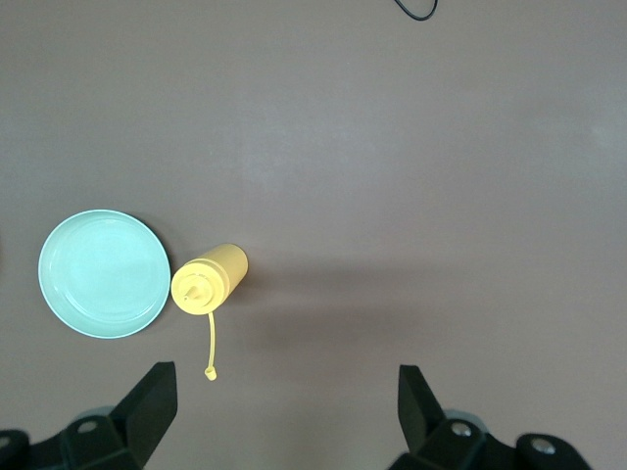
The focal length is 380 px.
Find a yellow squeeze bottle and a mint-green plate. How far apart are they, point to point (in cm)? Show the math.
Yellow squeeze bottle: at (206, 279), depth: about 42.1 cm
Mint-green plate: at (103, 261), depth: about 58.3 cm
Difference in the image plane: about 20.7 cm
Depth difference = 58.3 - 42.1 = 16.2 cm
Distance = sqrt(difference in the image plane^2 + depth difference^2) = sqrt(20.7^2 + 16.2^2) = 26.3 cm
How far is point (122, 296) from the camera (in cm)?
58.9
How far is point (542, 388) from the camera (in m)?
0.620
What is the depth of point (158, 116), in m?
0.569
